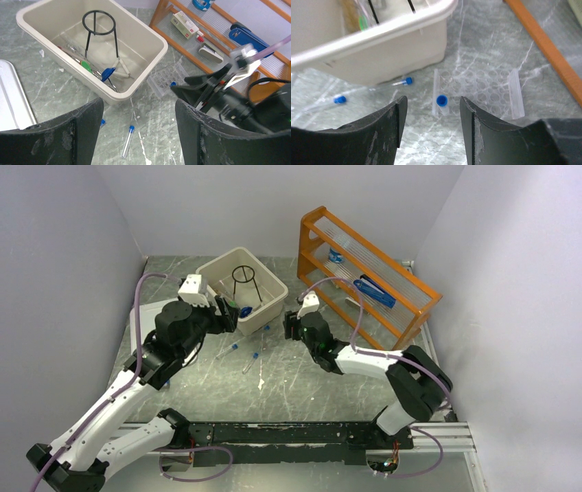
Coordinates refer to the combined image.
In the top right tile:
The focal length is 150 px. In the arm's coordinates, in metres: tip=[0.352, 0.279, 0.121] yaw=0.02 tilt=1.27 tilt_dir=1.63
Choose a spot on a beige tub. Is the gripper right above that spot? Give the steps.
Beige tub: pixel (376, 32)
Going straight down, the gripper lands at: (444, 118)
Offset right in the image ≈ -0.054 m
Offset up in the image ≈ 0.062 m
Image right, in the arm's axes = (cos(yaw), sin(yaw)) = (cos(0.02), sin(0.02)) = (1.000, 0.020)
Image up, in the arm's axes = (-sin(yaw), cos(yaw)) = (-0.020, 1.000)
Move = offset right × image right + offset up × image up = -0.054 × (1.000, 0.020) + 0.062 × (-0.020, 1.000) = (-0.055, 0.061) m
New position = tip + move = (0.352, 0.279) + (-0.055, 0.061) = (0.297, 0.340) m
Length of the move = √((-0.055)² + 0.061²) = 0.082 m
Lined up (within 0.02 m)? 0.082 ≥ 0.02, so no
